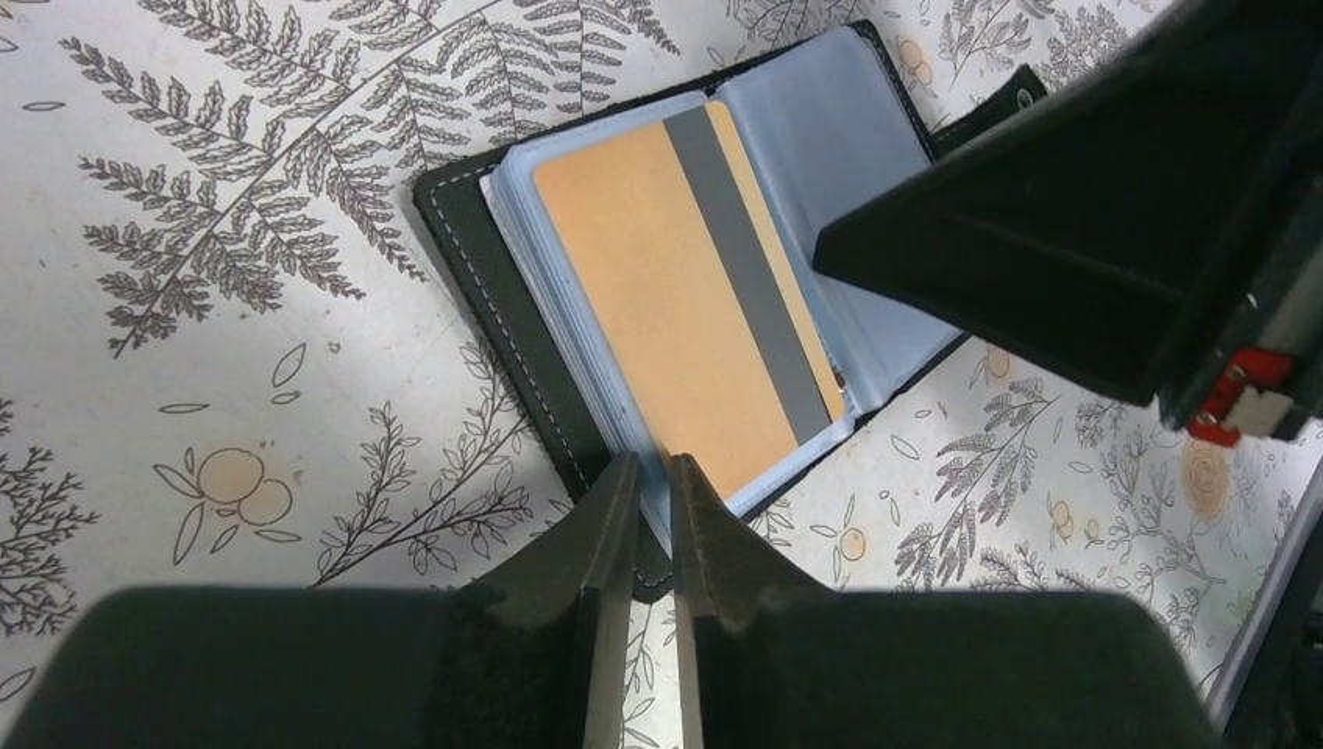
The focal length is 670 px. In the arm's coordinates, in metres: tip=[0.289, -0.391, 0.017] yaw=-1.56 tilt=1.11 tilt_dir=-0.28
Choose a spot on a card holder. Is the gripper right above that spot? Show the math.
Card holder: at (448, 191)
Going straight down, the gripper lands at: (654, 466)
Offset right in the picture: about -0.047 m
Offset up in the picture: about 0.056 m
Picture right, in the arm's axes = (cos(yaw), sin(yaw)) = (cos(-1.56), sin(-1.56)) = (0.011, -1.000)
Picture up, in the arm's axes = (-sin(yaw), cos(yaw)) = (1.000, 0.011)
Move = offset right * picture right + offset up * picture up = -0.047 * (0.011, -1.000) + 0.056 * (1.000, 0.011) = (0.055, 0.048) m
Target = tip + move = (0.289, -0.391) + (0.055, 0.048) = (0.344, -0.343) m
Length of the move = sqrt(0.055^2 + 0.048^2) = 0.073 m
Lined up (within 0.02 m)? 0.073 >= 0.02, so no
